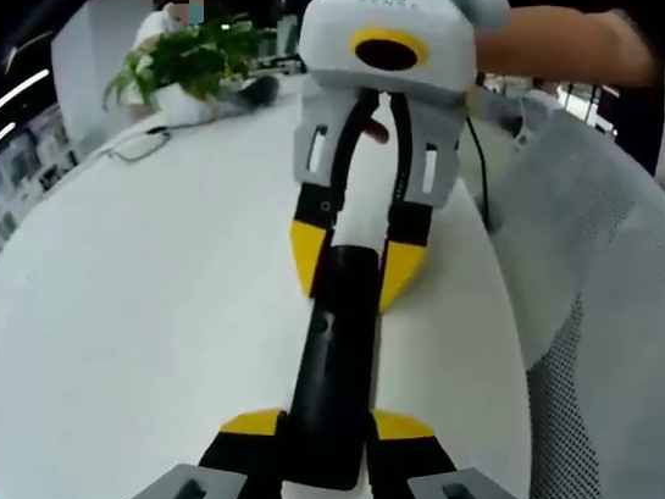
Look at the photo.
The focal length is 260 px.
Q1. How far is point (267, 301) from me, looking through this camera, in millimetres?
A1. 165 millimetres

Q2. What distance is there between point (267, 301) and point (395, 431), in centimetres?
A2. 11.7 centimetres

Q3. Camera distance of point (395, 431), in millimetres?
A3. 74 millimetres

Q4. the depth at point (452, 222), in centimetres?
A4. 22.8 centimetres

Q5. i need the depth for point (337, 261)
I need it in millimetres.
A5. 158 millimetres

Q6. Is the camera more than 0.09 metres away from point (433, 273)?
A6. yes

